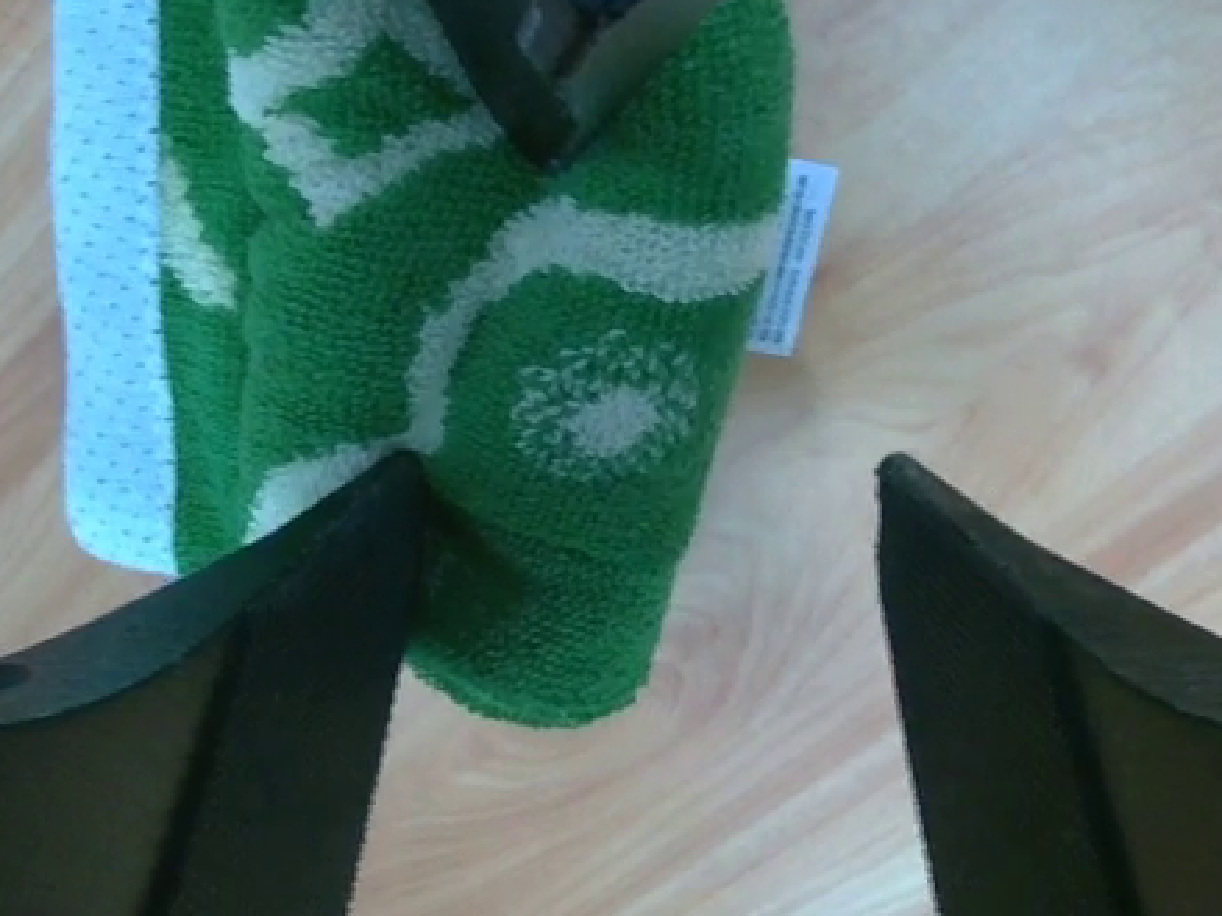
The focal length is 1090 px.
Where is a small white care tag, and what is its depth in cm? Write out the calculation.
Location: (811, 190)
Opposite edges: (771, 353), (815, 163)
Size in the image = √((815 − 771)² + (353 − 163)²) = 195 px
Physical size ≈ 2.9 cm
Distance = focal length × physical size / size in the image = 1090 × 2.9 / 195 = 16.2 cm
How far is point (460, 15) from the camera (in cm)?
10.0
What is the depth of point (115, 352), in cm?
15.3
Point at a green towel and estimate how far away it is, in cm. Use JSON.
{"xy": [377, 288], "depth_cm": 12.1}
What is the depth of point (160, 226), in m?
0.146
